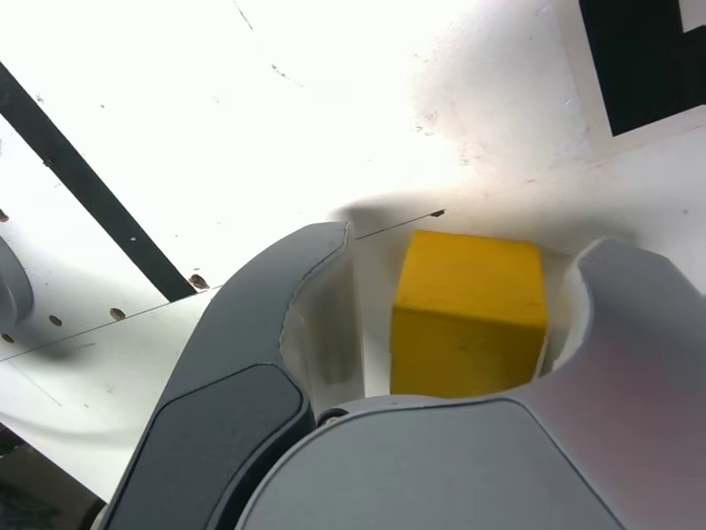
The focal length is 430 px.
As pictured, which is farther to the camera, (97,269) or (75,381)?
(75,381)

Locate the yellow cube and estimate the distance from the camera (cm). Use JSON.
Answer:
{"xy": [469, 320], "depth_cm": 10.7}

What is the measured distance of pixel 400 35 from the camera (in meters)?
0.114

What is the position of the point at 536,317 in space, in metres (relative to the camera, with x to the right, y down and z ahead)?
(0.046, 0.013, 0.105)

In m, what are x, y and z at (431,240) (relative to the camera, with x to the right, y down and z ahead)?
(0.027, -0.008, 0.140)

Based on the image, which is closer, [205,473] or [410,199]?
[205,473]

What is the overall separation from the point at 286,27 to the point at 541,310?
0.338 ft

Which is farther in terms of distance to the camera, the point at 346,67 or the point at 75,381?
the point at 75,381

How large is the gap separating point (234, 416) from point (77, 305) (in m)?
0.206

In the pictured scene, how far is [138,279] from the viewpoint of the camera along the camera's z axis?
203 millimetres

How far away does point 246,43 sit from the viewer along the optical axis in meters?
0.126

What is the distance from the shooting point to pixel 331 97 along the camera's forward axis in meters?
0.129

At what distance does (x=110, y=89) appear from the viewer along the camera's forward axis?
14.7 cm

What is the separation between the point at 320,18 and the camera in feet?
0.383

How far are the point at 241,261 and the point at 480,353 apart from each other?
0.349 ft

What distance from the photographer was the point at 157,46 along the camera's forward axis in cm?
13.4

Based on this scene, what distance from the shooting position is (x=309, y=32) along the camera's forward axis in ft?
0.393

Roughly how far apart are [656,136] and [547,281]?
5.2 centimetres
